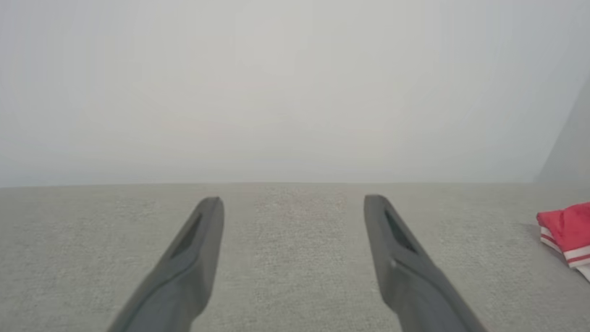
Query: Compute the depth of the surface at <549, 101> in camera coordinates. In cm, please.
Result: About 64.1 cm.
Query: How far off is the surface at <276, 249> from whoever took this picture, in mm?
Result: About 297 mm.
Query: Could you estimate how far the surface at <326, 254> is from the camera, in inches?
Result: About 11.6 in.
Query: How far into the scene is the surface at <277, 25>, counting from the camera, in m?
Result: About 0.487 m.
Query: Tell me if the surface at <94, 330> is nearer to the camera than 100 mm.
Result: No.
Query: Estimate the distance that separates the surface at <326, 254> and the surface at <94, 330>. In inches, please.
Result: About 6.8 in.
